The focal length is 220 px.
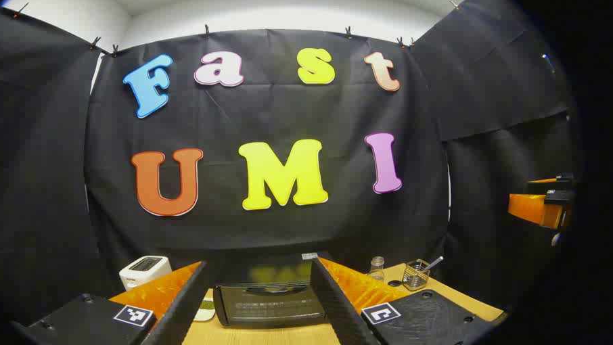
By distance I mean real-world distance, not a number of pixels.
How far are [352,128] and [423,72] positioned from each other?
0.692m

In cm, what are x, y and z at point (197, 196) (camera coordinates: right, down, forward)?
(-40.9, 10.6, 73.6)

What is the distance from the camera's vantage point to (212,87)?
30.98 inches

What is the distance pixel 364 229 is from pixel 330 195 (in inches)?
8.85

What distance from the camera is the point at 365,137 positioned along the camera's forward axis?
902mm

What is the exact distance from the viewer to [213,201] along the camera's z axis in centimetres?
75.1

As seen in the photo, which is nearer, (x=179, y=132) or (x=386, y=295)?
(x=386, y=295)

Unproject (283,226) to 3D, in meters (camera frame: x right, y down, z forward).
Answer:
(-0.083, 0.232, 0.795)

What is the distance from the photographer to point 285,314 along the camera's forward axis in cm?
43.5

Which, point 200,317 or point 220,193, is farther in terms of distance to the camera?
point 220,193

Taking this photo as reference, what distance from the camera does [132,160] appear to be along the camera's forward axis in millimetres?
653

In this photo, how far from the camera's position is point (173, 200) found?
70.4cm

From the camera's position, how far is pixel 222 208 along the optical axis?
2.480 ft

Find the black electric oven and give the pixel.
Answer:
(268, 302)

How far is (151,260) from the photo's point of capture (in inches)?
21.29

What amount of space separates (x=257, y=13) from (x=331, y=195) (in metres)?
1.157

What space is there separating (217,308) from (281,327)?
183mm

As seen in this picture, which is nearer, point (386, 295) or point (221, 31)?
point (386, 295)
